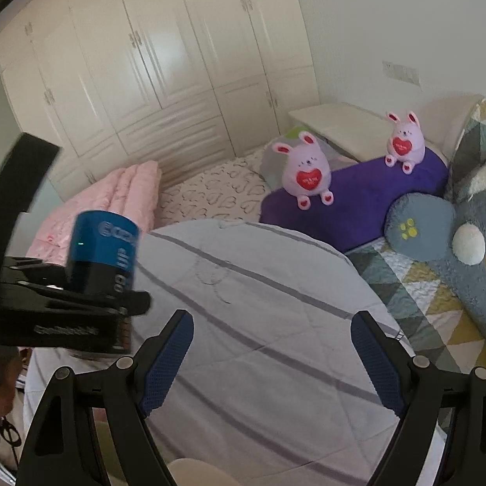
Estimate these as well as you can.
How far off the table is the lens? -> 20 cm
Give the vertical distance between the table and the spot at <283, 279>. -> 0 cm
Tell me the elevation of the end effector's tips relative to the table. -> 8 cm
